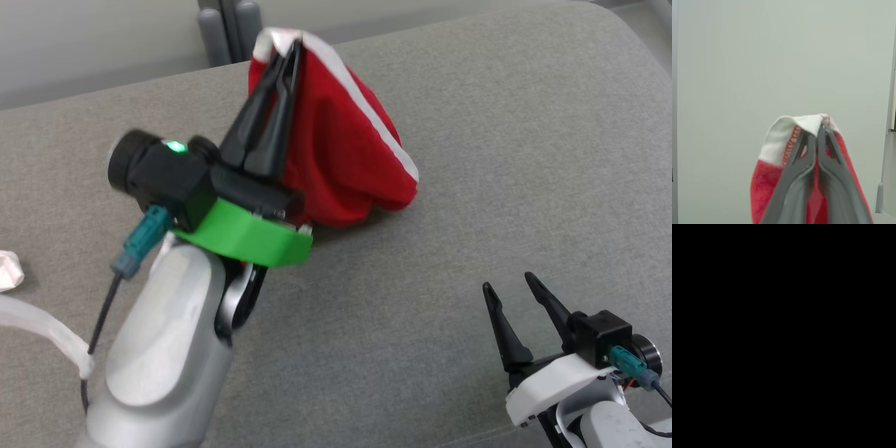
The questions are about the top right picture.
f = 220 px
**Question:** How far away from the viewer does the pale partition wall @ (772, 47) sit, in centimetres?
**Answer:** about 67.0 cm

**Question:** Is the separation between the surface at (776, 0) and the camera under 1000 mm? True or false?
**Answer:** true

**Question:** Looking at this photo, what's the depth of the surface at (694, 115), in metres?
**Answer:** about 0.571 m

